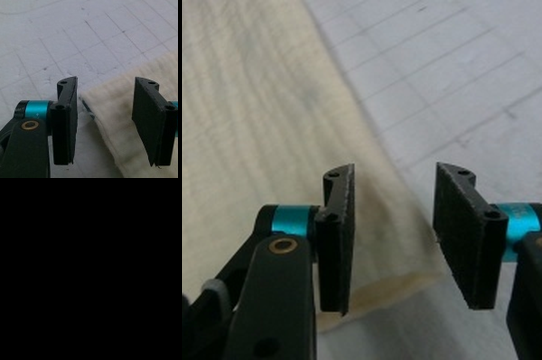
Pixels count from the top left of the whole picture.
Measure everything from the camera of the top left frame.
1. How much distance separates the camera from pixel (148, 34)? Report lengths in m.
0.152 metres.
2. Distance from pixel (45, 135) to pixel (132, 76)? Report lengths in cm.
8.0 centimetres.
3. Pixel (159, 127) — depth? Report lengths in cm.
7.0 centimetres.
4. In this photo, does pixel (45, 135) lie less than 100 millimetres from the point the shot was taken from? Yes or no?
Yes.
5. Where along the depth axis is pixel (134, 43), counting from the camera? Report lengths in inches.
5.8 inches.
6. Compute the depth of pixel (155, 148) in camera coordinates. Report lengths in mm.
72 millimetres.
